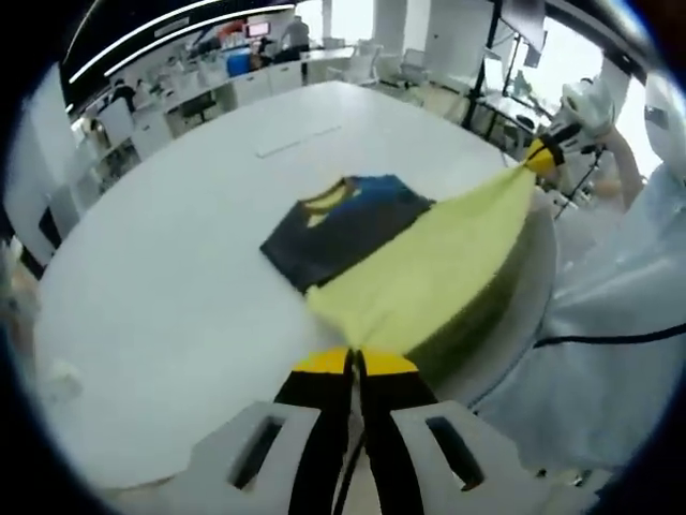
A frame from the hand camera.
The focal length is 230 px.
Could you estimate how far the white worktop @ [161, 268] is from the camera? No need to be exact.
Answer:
about 370 millimetres
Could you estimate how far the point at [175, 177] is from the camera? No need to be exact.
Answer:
about 558 millimetres
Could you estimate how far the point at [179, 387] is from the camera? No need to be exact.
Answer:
about 245 millimetres
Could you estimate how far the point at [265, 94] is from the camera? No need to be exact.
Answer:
about 1886 millimetres
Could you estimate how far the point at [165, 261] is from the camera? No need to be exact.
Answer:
about 382 millimetres
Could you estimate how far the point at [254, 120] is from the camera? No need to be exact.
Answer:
about 758 millimetres
